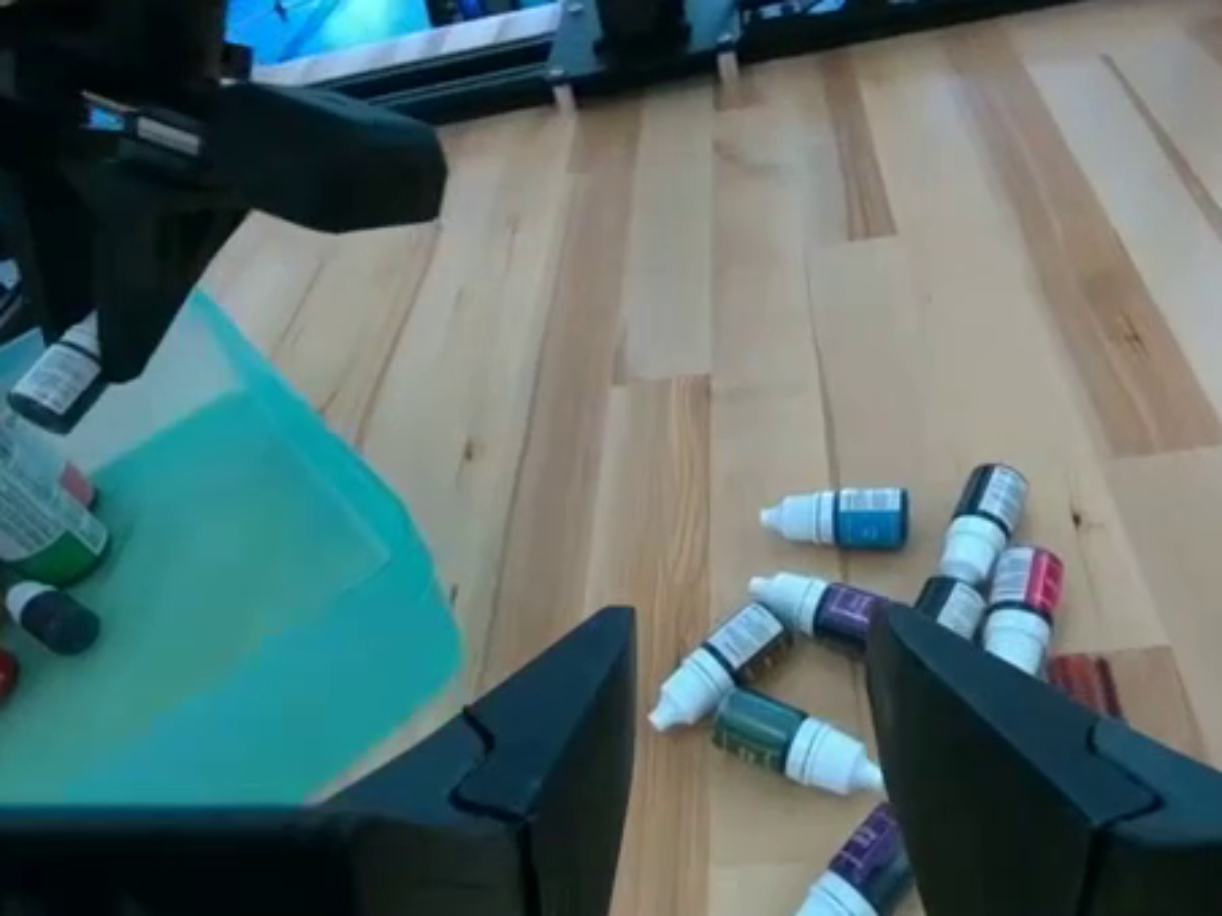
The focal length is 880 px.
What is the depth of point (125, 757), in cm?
21.8
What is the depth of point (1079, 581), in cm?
26.9
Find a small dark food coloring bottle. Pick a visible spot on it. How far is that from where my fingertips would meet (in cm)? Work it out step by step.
Where the fingertips would meet: pixel (759, 649), depth ≈ 11.0 cm
Small dark food coloring bottle: pixel (746, 646), depth ≈ 25.8 cm
Ahead = object depth - fingertip depth = 25.8 - 11.0 = 14.8 cm
Right of the fingertips ≈ 1.0 cm
Down from the fingertips ≈ 2.5 cm
Total distance = sqrt(ahead^2 + right^2 + down^2) = sqrt(14.8^2 + 1.0^2 + 2.5^2) = 15.0 cm
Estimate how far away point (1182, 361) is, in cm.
31.9
